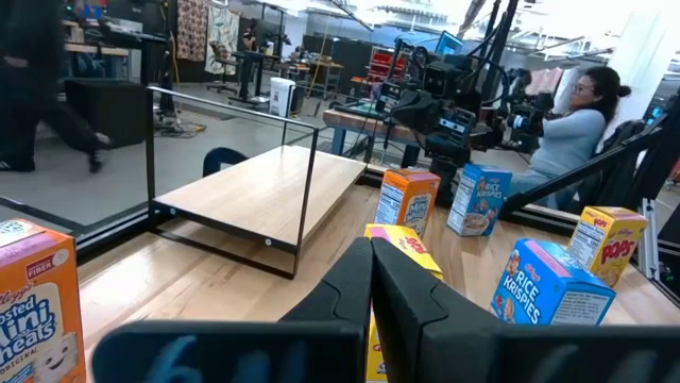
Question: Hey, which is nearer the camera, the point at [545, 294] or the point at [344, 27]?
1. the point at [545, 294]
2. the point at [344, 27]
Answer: 1

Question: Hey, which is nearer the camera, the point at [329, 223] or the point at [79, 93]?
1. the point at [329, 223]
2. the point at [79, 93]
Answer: 1

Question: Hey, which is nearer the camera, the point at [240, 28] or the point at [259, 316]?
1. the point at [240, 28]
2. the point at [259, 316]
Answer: 2

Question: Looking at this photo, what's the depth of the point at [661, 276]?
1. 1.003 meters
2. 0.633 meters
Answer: 2

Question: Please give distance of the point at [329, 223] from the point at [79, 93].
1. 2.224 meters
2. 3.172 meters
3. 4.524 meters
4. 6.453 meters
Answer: 2

